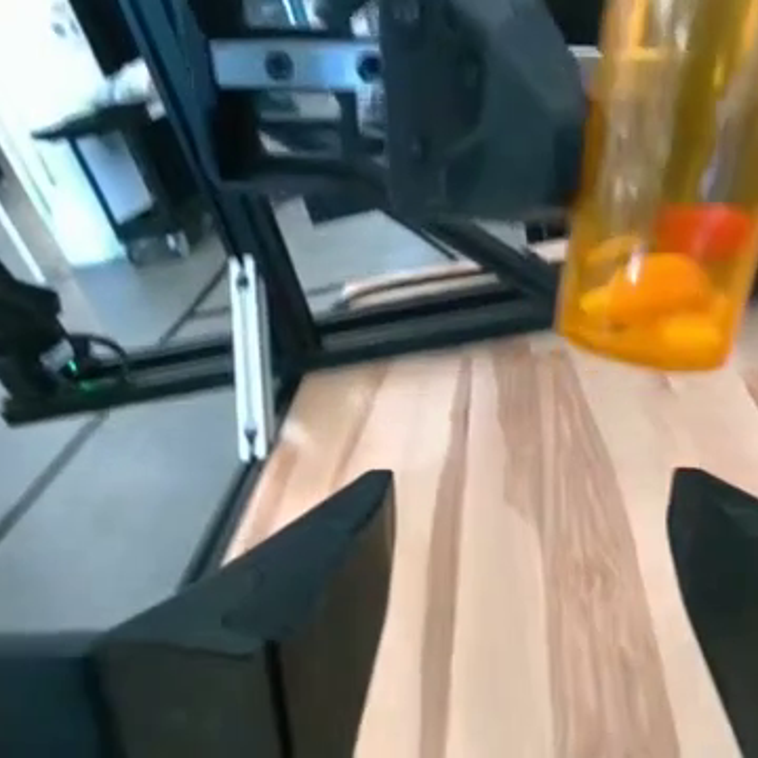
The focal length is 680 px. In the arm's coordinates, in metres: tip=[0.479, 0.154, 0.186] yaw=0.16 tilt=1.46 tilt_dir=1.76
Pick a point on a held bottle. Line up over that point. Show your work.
Held bottle: pixel (685, 190)
Where the gripper would land: below the picture
Offset right in the picture ≈ 0.025 m
Offset up in the picture ≈ -0.015 m (measured in the arm's xy plane; from this camera angle, the point appears above the landing spot)
Picture right, in the arm's axes = (cos(yaw), sin(yaw)) = (cos(0.16), sin(0.16)) = (0.987, 0.159)
Picture up, in the arm's axes = (-sin(yaw), cos(yaw)) = (-0.159, 0.987)
Move = offset right × picture right + offset up × picture up = 0.025 × (0.987, 0.159) + (-0.015) × (-0.159, 0.987) = (0.027, -0.011) m
New position = tip + move = (0.479, 0.154) + (0.027, -0.011) = (0.506, 0.143) m
Distance to move = √(0.027² + (-0.011)²) = 0.029 m
Lined up before moving (within 0.02 m)? 0.029 ≥ 0.02, so no
